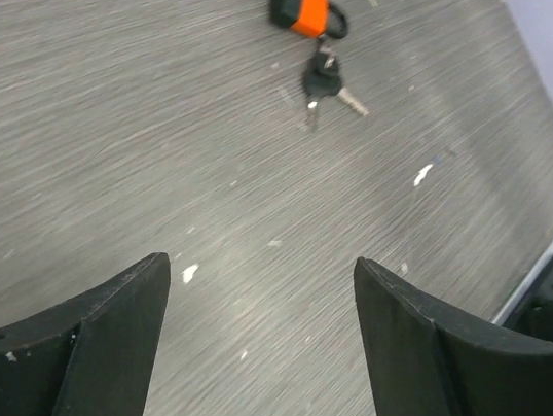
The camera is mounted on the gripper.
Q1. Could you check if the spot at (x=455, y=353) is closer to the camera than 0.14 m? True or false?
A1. True

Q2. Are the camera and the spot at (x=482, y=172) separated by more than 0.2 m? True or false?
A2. True

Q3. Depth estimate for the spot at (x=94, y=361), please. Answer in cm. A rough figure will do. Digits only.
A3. 8

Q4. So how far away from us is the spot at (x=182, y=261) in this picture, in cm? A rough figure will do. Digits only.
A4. 25

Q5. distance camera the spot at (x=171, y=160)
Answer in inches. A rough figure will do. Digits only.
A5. 10

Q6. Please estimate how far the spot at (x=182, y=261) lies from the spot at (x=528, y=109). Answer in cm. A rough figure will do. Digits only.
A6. 46

